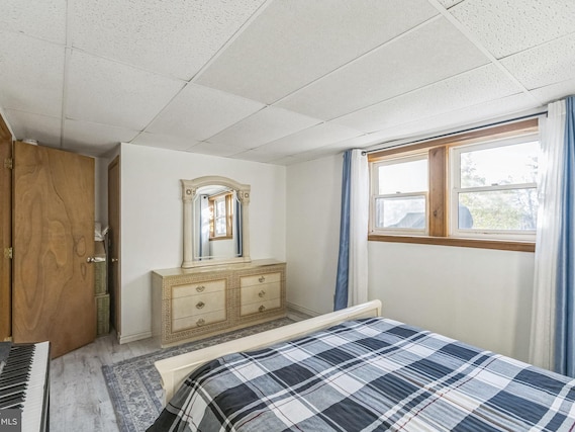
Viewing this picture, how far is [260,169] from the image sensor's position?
427 cm

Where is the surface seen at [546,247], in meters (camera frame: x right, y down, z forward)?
(1.83, 0.22, 2.15)

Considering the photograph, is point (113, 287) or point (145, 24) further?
point (113, 287)

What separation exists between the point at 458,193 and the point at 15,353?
11.3 ft

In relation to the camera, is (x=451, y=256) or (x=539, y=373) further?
(x=451, y=256)

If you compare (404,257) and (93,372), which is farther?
(404,257)

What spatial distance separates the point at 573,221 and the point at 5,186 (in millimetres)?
4378

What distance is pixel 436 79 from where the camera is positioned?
1794mm

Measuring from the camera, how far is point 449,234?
113 inches

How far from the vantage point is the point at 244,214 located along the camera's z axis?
4.06 meters

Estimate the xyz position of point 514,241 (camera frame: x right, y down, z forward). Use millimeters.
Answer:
(1820, 202, 2424)

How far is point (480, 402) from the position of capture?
1236 millimetres

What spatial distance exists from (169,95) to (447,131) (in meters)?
2.44

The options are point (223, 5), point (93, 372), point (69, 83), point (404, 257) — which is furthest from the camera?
point (404, 257)

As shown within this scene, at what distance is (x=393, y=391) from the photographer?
1.30 metres

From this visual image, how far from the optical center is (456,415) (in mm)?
1154

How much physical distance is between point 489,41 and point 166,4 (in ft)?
4.79

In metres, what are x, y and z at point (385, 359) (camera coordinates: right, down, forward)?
(0.52, 0.77, 1.60)

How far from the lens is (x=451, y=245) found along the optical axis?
9.07 ft

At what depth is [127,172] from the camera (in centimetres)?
315

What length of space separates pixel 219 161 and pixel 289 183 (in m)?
1.16

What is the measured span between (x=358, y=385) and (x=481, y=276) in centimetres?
183

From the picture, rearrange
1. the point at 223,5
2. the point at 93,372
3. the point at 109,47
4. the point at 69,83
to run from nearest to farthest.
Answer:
the point at 223,5
the point at 109,47
the point at 69,83
the point at 93,372
